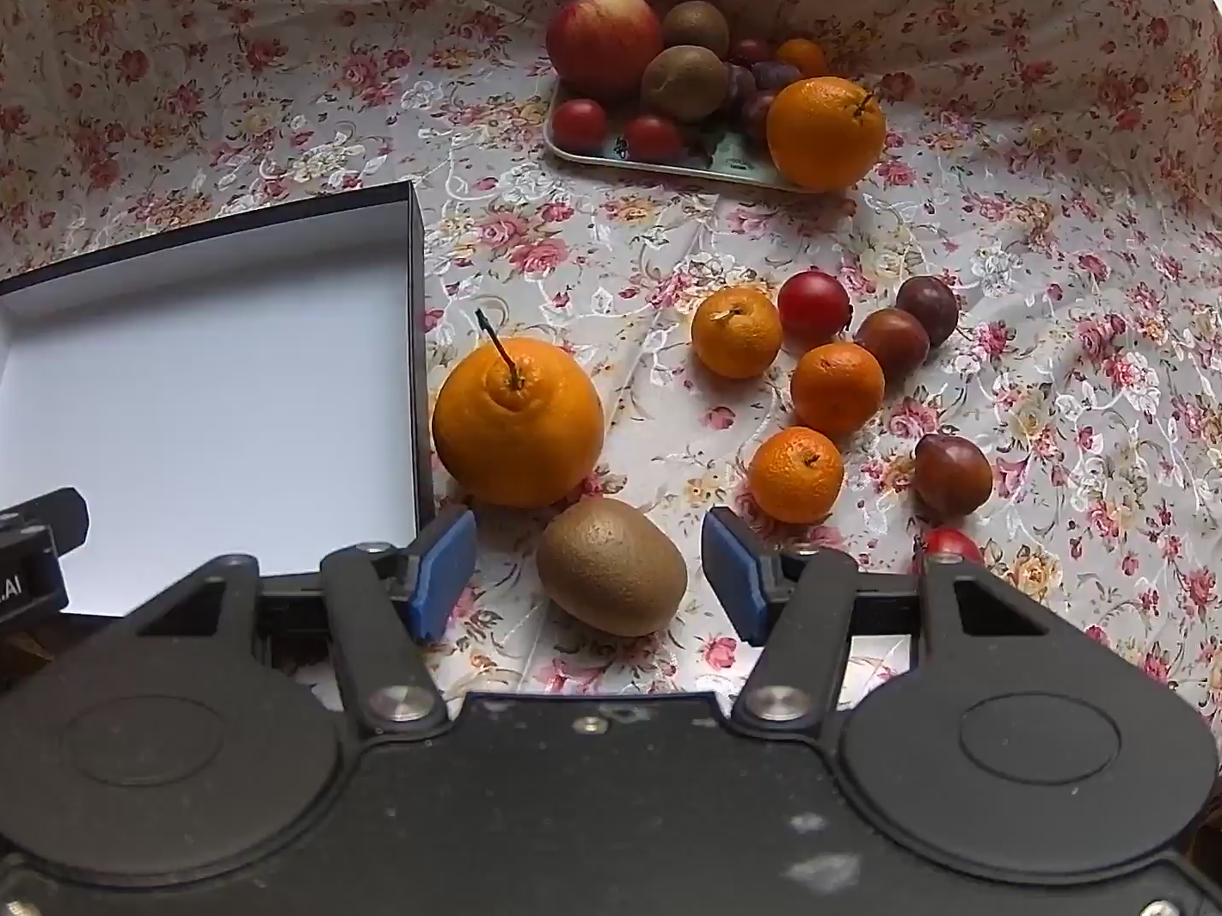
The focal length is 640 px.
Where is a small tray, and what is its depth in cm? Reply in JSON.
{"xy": [721, 156], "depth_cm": 37.5}
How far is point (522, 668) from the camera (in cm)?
22.5
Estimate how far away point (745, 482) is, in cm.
27.0
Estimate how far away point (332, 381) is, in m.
0.291
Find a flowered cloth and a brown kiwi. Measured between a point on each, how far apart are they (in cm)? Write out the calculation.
Flowered cloth: at (153, 17), depth: about 33.8 cm
Brown kiwi: at (607, 564), depth: about 21.0 cm
Offset across the image: about 46.1 cm
Depth offset = 33.8 - 21.0 = 12.8 cm
Total distance = sqrt(offset across the image^2 + depth offset^2) = sqrt(46.1^2 + 12.8^2) = 47.8 cm
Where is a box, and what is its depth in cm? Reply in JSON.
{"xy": [224, 382], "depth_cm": 29.1}
